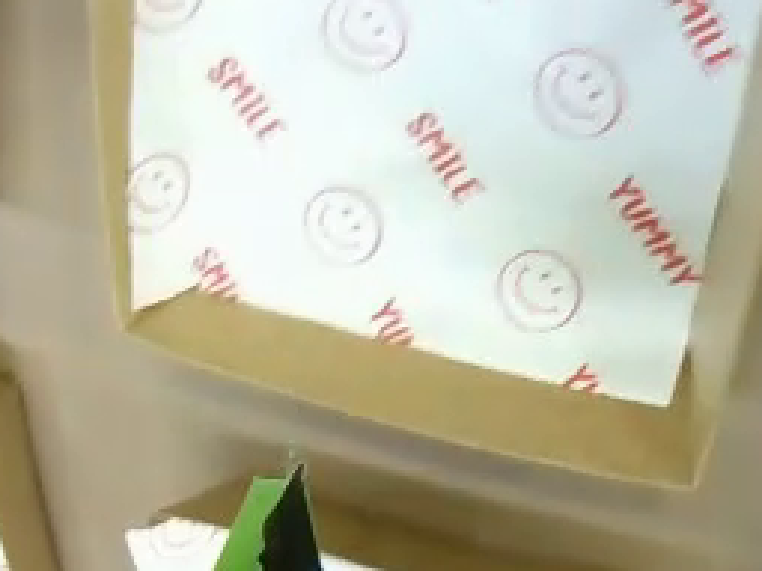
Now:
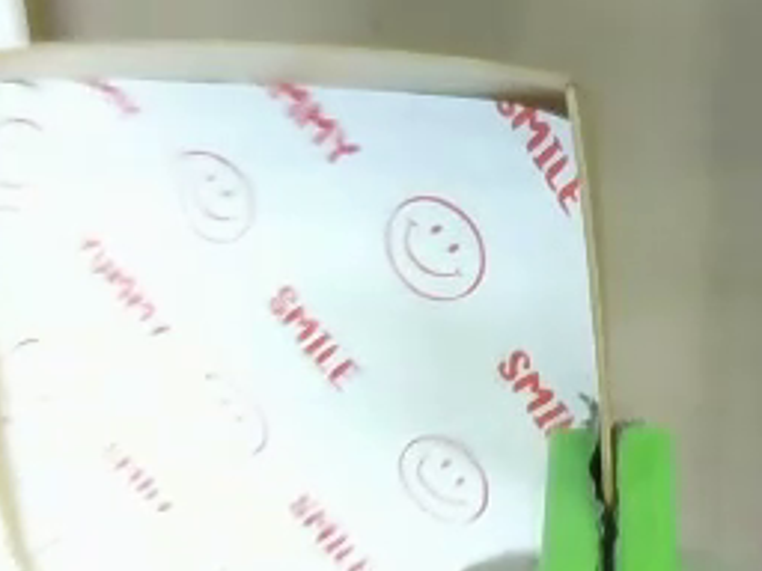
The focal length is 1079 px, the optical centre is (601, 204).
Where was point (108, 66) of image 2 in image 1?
moved
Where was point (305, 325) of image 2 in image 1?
moved
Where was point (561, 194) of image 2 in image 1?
moved
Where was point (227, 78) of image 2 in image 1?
moved
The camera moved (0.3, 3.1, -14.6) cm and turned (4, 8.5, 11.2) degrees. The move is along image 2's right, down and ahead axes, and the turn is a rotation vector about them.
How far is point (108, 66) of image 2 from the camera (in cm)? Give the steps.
Same point in image 1: it moved, so can't triangulate
Depth by eye: about 15.0 cm
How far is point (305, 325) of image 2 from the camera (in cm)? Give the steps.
Same point in image 1: it moved, so can't triangulate
Depth by eye: about 15.9 cm
